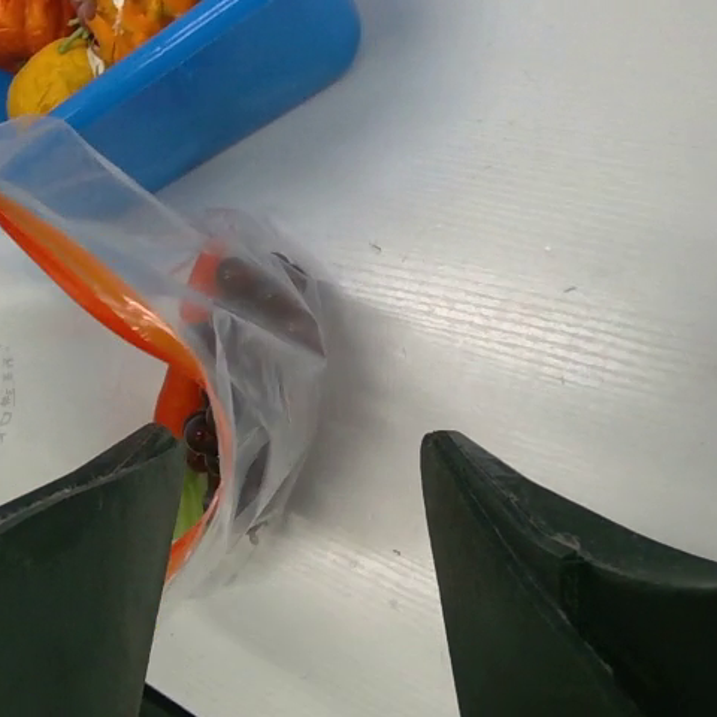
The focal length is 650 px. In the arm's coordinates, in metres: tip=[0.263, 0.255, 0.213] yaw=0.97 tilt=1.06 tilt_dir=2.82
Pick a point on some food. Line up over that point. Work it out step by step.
Food: at (61, 66)
Spot straight below the gripper: (482, 434)
Offset right in the picture ≈ -0.253 m
Offset up in the picture ≈ 0.236 m
Picture right, in the arm's axes = (cos(yaw), sin(yaw)) = (cos(0.97), sin(0.97)) = (0.565, 0.825)
Picture up, in the arm's axes = (-sin(yaw), cos(yaw)) = (-0.825, 0.565)
Move = offset right × picture right + offset up × picture up = -0.253 × (0.565, 0.825) + 0.236 × (-0.825, 0.565) = (-0.338, -0.075) m
New position = tip + move = (0.263, 0.255) + (-0.338, -0.075) = (-0.075, 0.180) m
Distance to move = √((-0.338)² + (-0.075)²) = 0.346 m
Lined up to begin with (within 0.02 m)? 0.346 ≥ 0.02, so no
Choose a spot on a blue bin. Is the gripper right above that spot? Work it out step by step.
Blue bin: at (247, 56)
Spot straight below the gripper: (482, 434)
Offset right in the picture ≈ -0.097 m
Offset up in the picture ≈ 0.191 m
Picture right, in the arm's axes = (cos(yaw), sin(yaw)) = (cos(0.97), sin(0.97)) = (0.565, 0.825)
Picture up, in the arm's axes = (-sin(yaw), cos(yaw)) = (-0.825, 0.565)
Move = offset right × picture right + offset up × picture up = -0.097 × (0.565, 0.825) + 0.191 × (-0.825, 0.565) = (-0.212, 0.028) m
New position = tip + move = (0.263, 0.255) + (-0.212, 0.028) = (0.051, 0.283) m
Distance to move = √((-0.212)² + 0.028²) = 0.214 m
Lined up (within 0.02 m)? 0.214 ≥ 0.02, so no
